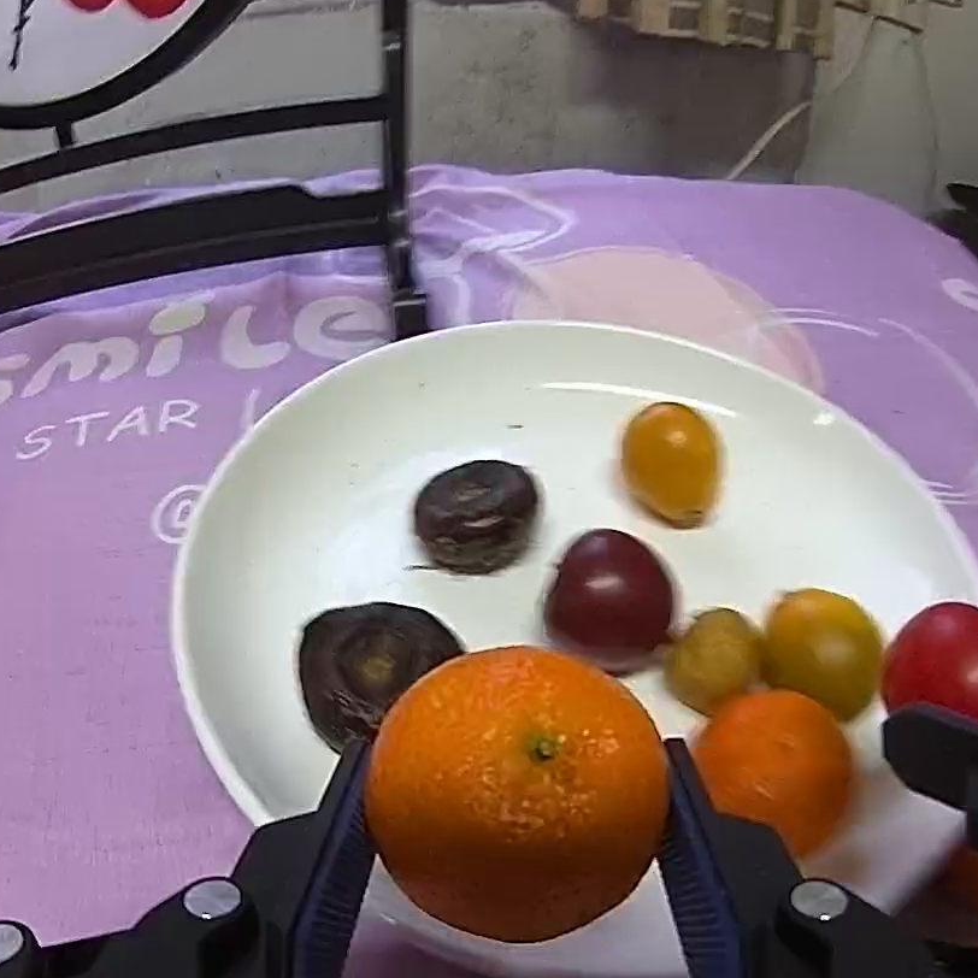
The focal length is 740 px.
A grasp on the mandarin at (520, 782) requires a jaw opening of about 4.3 cm.
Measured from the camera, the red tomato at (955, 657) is 11.2 cm away.
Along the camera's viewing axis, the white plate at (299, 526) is 23.9 cm out.
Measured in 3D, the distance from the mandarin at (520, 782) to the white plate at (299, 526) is 16.7 cm.
